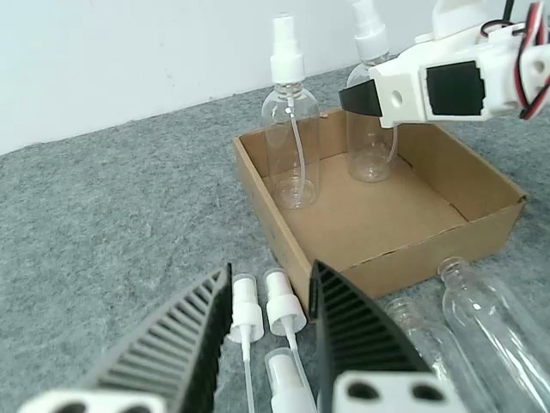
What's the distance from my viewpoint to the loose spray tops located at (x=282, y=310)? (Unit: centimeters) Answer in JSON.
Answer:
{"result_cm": 21.4}
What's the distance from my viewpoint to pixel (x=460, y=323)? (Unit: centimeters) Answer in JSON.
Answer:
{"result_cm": 22.2}
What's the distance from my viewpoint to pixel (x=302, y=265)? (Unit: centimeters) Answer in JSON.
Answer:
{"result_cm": 20.0}
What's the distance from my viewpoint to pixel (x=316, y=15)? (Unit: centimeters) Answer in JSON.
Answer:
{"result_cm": 41.7}
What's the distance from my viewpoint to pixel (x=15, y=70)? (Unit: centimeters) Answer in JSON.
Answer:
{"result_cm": 36.3}
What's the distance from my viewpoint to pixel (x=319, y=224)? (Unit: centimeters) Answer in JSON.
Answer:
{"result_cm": 28.6}
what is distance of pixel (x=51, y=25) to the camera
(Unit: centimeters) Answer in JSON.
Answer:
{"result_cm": 34.8}
